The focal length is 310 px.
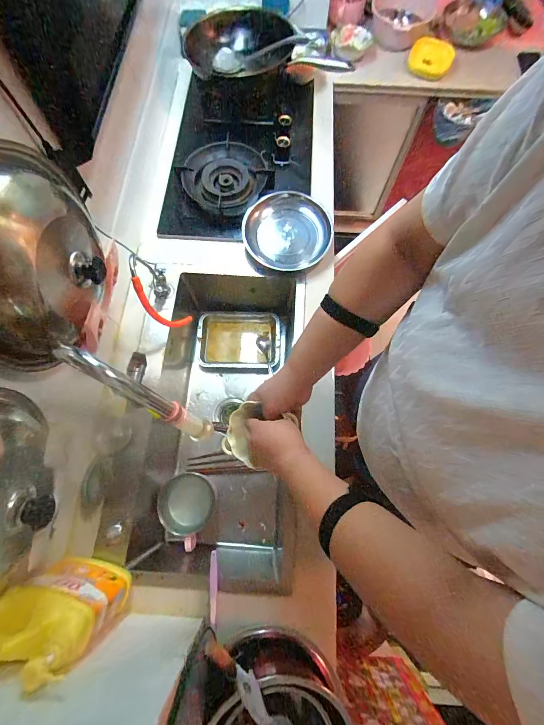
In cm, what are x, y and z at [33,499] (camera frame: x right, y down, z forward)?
(-30.8, 17.7, 40.3)

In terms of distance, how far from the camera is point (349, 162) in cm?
143.9

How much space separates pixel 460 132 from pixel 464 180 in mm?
1296

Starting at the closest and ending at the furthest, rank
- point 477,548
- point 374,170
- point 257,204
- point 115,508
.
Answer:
point 477,548, point 115,508, point 257,204, point 374,170

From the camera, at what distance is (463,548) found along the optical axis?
0.958 ft

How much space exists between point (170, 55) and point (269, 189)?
0.74m

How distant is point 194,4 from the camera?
44.88 inches

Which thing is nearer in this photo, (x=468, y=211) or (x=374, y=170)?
(x=468, y=211)

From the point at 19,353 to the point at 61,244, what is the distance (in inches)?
7.66

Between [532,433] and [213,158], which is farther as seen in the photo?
[213,158]

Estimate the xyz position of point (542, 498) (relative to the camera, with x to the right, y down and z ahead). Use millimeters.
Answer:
(178, 89, 206)

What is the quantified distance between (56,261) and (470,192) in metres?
0.61

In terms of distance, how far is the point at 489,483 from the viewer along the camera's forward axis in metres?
0.25

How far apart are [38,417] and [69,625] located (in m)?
0.30

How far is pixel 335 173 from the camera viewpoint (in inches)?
57.66

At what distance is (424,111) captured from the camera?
1.28 meters

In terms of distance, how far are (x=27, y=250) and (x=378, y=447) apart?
2.042ft

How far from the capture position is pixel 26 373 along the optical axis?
1.607 ft

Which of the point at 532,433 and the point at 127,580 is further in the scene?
the point at 127,580

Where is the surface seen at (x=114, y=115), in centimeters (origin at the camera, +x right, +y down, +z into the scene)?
(-58.5, -92.0, 116.4)

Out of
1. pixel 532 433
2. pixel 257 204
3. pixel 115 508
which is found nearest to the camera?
pixel 532 433

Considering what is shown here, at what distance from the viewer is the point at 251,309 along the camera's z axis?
98.6cm

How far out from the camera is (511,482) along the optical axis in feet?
0.76
